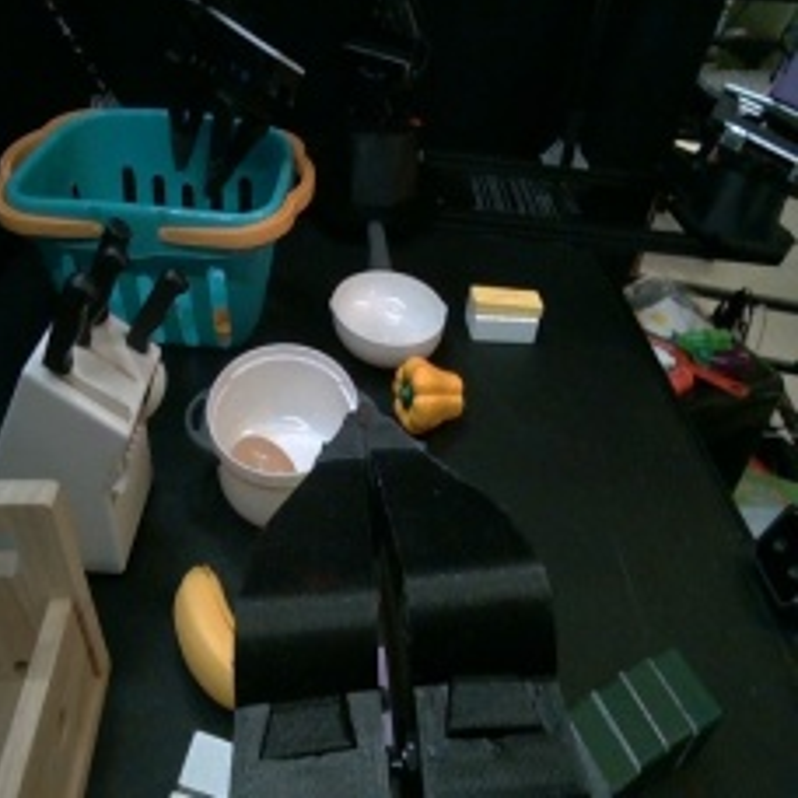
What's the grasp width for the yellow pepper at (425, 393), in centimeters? That'd be about 5.6 cm.
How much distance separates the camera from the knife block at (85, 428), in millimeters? About 296 mm.
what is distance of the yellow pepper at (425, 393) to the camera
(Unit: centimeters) 44.9 cm, roughly.
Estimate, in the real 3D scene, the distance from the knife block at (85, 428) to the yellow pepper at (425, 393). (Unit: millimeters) Estimated: 255 mm.
